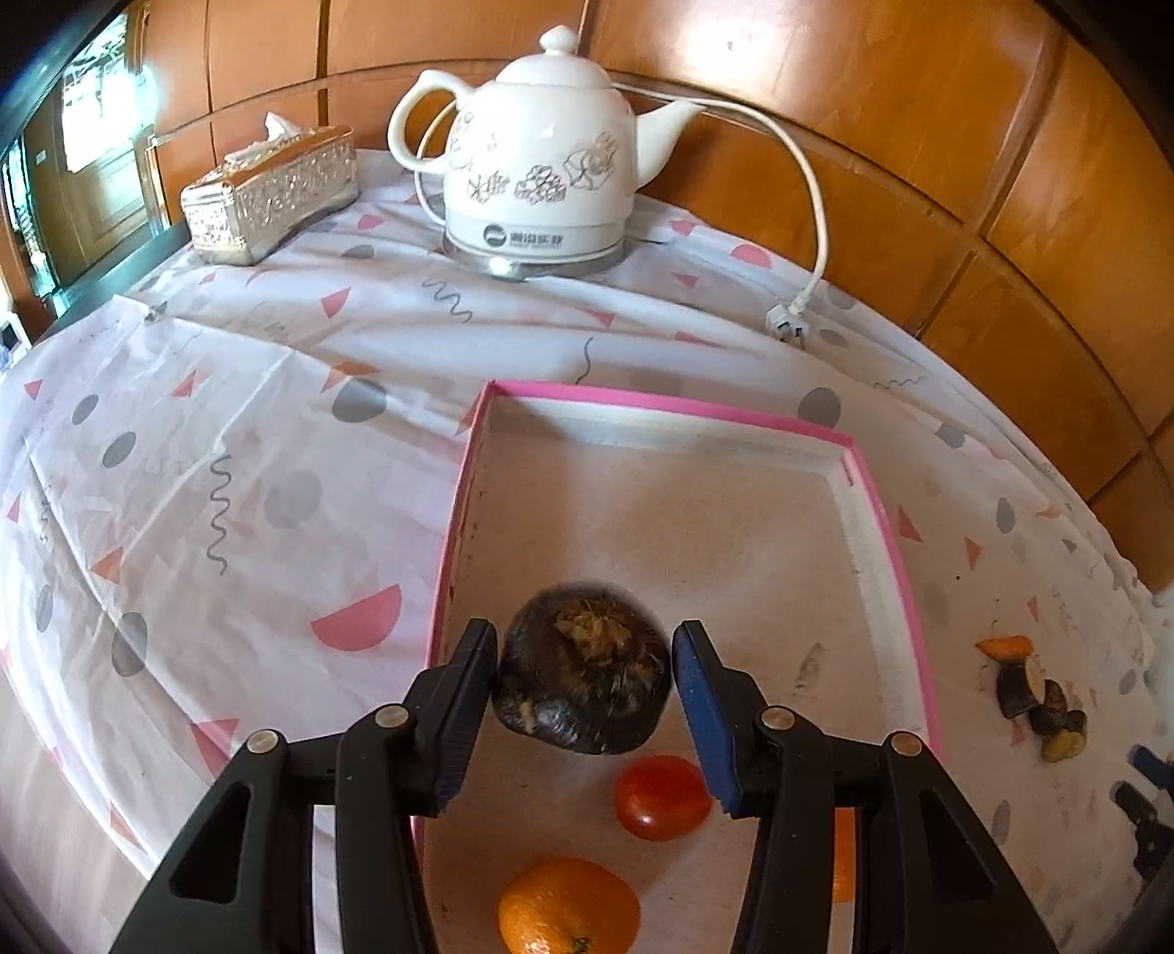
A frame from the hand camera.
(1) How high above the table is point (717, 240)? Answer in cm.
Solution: Its height is 2.4 cm.
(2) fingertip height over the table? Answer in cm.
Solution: I'd estimate 3.4 cm.
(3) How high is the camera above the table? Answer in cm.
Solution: It's 16.2 cm up.
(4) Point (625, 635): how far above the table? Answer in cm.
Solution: Its height is 6.1 cm.
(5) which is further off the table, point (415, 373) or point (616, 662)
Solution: It's point (616, 662).
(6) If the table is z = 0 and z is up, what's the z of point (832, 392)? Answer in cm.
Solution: Its height is 2.0 cm.
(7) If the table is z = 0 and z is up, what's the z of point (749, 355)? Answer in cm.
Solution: It's 2.2 cm up.
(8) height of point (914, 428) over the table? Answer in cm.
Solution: It's 1.6 cm up.
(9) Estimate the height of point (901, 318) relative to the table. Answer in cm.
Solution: It's 3.0 cm up.
